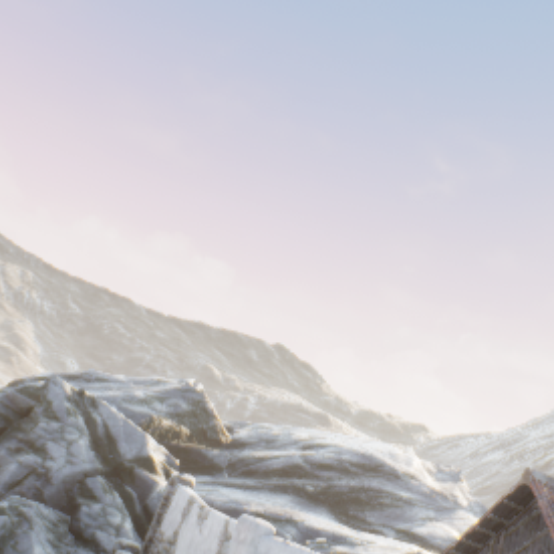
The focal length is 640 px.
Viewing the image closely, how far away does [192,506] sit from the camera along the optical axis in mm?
18867

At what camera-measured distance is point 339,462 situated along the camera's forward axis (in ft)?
102

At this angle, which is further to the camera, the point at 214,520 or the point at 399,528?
the point at 399,528

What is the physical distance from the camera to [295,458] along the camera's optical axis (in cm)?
3068

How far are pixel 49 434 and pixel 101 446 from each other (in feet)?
5.98

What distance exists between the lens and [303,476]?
2999cm

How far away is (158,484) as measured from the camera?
23.2m

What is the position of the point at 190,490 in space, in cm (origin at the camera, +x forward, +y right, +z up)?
(2012, -233, -613)

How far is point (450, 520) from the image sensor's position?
2888cm

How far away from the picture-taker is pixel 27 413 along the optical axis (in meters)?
24.7

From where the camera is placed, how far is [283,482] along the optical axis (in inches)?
1149

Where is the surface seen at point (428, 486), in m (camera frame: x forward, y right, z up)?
(31.33, 7.45, -9.85)

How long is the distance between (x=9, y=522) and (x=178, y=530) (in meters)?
5.01

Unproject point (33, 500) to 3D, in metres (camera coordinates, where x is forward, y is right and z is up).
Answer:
(21.48, -7.15, -6.63)

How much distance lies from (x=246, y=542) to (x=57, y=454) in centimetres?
952

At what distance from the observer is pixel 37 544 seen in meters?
19.9

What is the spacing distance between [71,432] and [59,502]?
2523 millimetres

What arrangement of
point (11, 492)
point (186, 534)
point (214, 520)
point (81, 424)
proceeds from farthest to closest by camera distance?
point (81, 424) → point (11, 492) → point (186, 534) → point (214, 520)

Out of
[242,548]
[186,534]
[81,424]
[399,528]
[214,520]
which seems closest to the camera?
[242,548]

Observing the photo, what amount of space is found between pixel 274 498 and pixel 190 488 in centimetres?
823

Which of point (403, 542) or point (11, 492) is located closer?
point (11, 492)

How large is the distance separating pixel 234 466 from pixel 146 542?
10.4m

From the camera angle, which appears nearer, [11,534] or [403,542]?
[11,534]
